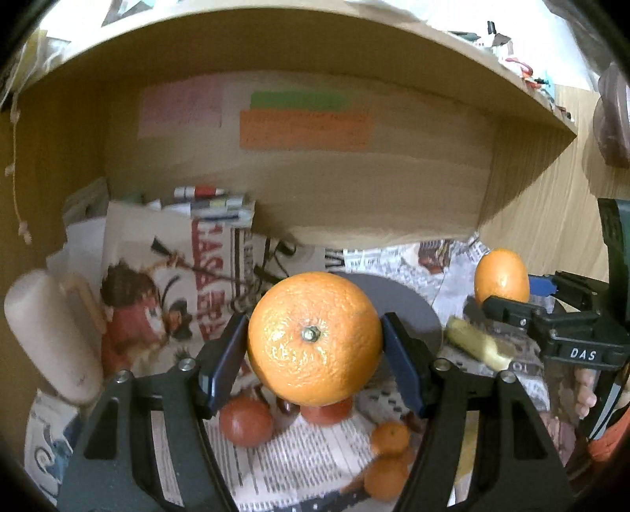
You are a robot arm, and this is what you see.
Prompt: Is the dark grey plate located at <410, 307> nearer the camera than the printed paper bag located at <165, 284>, or is it the reverse? Format: JSON
Response: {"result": "printed paper bag"}

Prompt: Range to the wooden shelf located at <315, 47>, in mm? No need to be exact. Format: JSON
Response: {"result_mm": 219}

Prompt: Estimate how far from the lens pixel <399, 89> is. In mm, please. No need to be exact. Format: JSON
Response: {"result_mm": 322}

Prompt: Is it pixel <388, 124> or pixel <260, 72> that's farther from the camera? Format: JSON
Response: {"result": "pixel <388, 124>"}

Prompt: Is pixel <431, 197> or is pixel <195, 371> the farther one from the camera? Format: JSON
Response: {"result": "pixel <431, 197>"}

